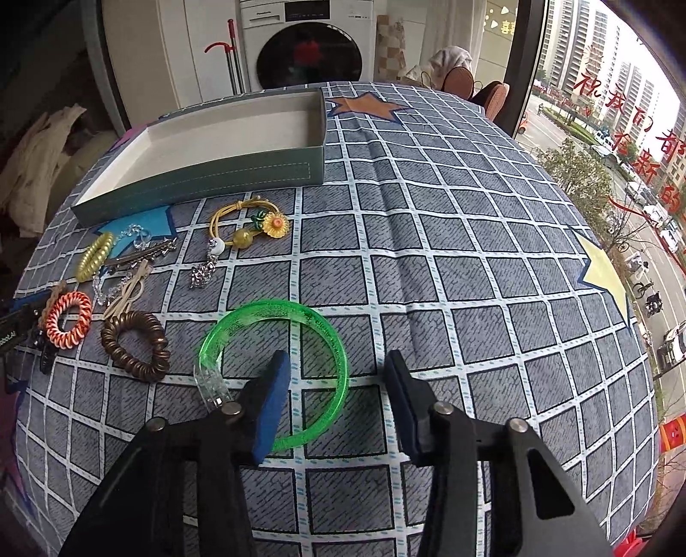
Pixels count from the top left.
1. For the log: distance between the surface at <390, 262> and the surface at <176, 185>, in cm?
Straight line: 18.7 centimeters.
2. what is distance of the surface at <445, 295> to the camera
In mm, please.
148 millimeters.
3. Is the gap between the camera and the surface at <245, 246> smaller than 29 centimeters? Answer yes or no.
yes
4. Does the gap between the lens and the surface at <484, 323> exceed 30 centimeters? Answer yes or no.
no
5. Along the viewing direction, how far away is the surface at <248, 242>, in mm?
About 164 millimeters.
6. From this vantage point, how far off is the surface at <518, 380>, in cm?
I'd say 11.8 centimeters.
